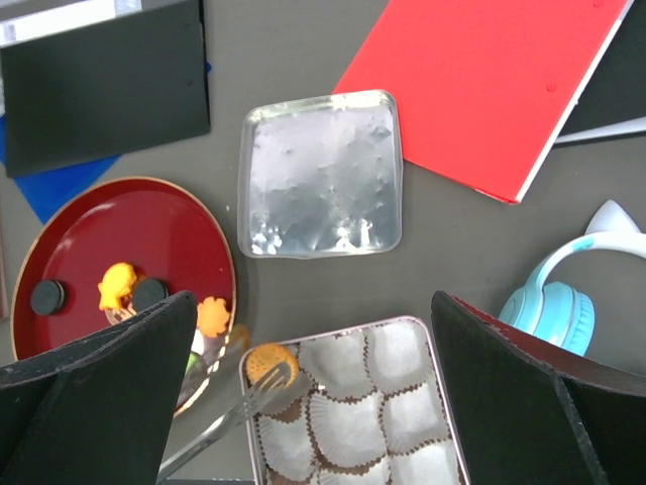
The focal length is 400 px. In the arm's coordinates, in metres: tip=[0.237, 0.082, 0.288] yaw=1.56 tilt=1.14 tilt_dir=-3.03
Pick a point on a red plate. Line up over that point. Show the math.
Red plate: at (144, 222)
Where the gripper would land: (376, 329)
Offset right in the picture ≈ -0.289 m
Offset up in the picture ≈ 0.133 m
Picture right, in the arm's axes = (cos(yaw), sin(yaw)) = (cos(1.56), sin(1.56)) = (0.011, 1.000)
Picture up, in the arm's axes = (-sin(yaw), cos(yaw)) = (-1.000, 0.011)
Move = offset right × picture right + offset up × picture up = -0.289 × (0.011, 1.000) + 0.133 × (-1.000, 0.011) = (-0.136, -0.288) m
Goal = tip + move = (0.237, 0.082) + (-0.136, -0.288) = (0.101, -0.206) m
Length of the move = √((-0.136)² + (-0.288)²) = 0.318 m
Already lined up (within 0.02 m)? 0.318 ≥ 0.02, so no
